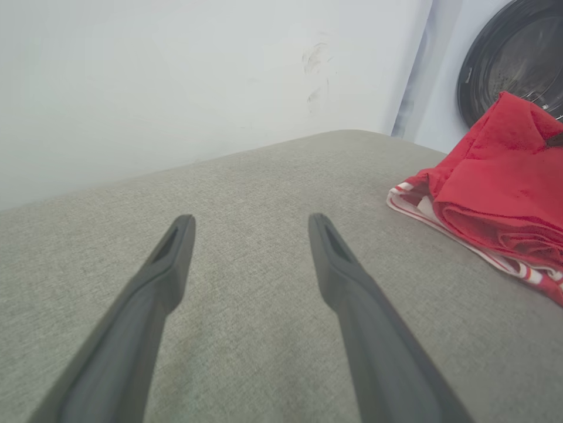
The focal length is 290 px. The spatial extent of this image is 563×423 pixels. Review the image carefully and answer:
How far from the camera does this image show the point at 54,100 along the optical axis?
381mm

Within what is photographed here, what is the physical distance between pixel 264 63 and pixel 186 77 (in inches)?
7.26

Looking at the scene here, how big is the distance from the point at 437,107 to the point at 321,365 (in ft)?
3.535

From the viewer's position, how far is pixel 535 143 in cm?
31.1

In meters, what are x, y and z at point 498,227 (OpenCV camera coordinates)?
(0.187, 0.014, 0.254)

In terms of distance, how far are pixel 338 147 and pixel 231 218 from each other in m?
0.262

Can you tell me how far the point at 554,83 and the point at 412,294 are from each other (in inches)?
44.51

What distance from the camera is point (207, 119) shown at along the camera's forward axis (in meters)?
0.571

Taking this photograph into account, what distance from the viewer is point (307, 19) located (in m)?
0.623

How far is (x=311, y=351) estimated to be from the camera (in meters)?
0.165

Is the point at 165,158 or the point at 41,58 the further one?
the point at 165,158

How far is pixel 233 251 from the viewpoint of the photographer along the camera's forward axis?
0.224 m

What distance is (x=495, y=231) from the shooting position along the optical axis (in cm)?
26.2

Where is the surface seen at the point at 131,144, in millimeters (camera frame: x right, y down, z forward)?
(-266, -119, 488)

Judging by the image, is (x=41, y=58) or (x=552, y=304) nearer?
(x=552, y=304)

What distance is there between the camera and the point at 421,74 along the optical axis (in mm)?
985

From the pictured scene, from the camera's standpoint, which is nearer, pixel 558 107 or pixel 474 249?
pixel 474 249

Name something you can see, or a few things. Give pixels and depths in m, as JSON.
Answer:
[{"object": "wall", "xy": [123, 87], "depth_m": 0.436}]
